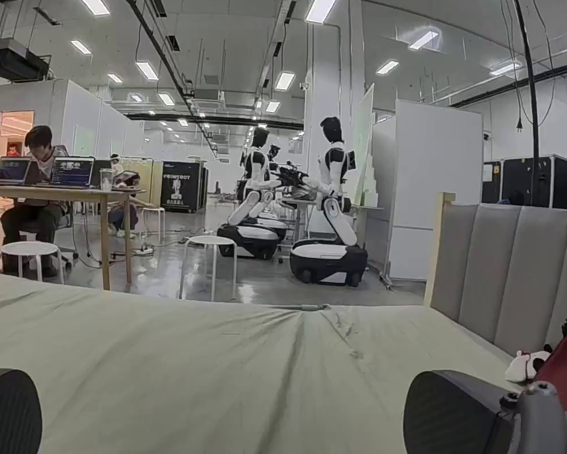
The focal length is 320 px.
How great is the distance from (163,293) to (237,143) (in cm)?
579.8

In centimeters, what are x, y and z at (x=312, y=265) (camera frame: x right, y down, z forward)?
(26.5, 33.6, 288.3)

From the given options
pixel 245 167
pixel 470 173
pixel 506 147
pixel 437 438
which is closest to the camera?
pixel 437 438

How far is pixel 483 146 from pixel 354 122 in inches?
67.14

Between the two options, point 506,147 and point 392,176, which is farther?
point 506,147

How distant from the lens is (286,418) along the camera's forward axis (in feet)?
1.461

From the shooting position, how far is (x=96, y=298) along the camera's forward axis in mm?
787

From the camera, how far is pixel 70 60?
19.183ft

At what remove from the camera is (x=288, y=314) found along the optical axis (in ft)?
2.936

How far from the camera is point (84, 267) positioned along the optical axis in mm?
2591

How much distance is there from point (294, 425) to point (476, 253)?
2.268 feet

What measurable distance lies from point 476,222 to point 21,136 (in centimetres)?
756.9

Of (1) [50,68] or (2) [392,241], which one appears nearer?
(2) [392,241]

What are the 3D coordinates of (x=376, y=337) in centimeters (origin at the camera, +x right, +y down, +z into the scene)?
(23.9, 27.5, 77.6)

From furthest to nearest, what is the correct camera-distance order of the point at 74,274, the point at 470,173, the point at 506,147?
the point at 506,147
the point at 470,173
the point at 74,274

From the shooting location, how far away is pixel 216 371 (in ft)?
1.801

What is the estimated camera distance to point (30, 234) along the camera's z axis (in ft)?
6.660

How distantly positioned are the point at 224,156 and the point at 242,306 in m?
7.116

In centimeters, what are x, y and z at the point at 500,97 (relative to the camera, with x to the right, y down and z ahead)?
(510.3, -280.5, 610.0)

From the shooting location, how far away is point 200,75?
775.0cm

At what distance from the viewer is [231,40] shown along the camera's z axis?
22.319 ft

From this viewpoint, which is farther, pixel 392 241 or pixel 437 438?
pixel 392 241

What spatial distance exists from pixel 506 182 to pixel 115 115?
8.135 metres
